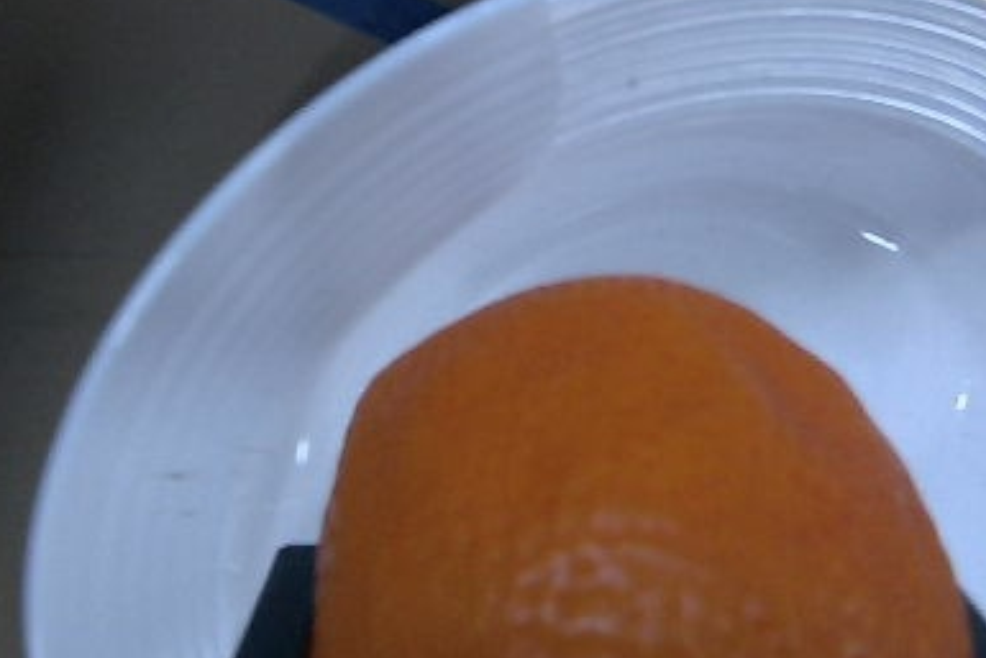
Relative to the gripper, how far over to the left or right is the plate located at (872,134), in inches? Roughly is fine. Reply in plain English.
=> Compared with the fingertips, the plate located at (872,134) sits off to the side by 2 inches to the right.
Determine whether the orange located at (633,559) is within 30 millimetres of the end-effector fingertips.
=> Nope.
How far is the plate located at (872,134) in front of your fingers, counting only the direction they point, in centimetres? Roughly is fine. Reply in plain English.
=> The approach-axis offset between the TCP and the plate located at (872,134) is 4 centimetres.
